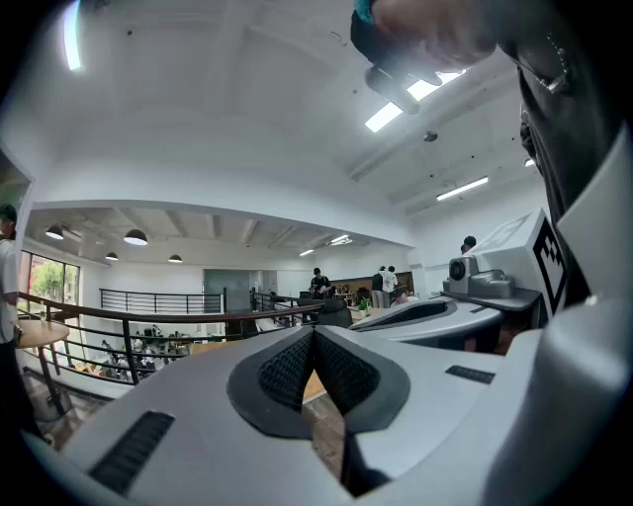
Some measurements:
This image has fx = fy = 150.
From the lens, the surface at (223, 202) is about 1.46 m away.
The direct distance between the surface at (206, 254) and the surface at (339, 168) works out to 6.14 m.
For the surface at (294, 223) versus the surface at (360, 210), the deeper object is the surface at (360, 210).
The distance from the camera to the surface at (206, 254) is 5.62 m.
In camera coordinates, the surface at (372, 216) has a depth of 2.97 m.
From the surface at (294, 223) to the surface at (413, 248) it is 3.94 m.
Of the surface at (339, 168) and the surface at (413, 248), the lower depth value goes to the surface at (339, 168).
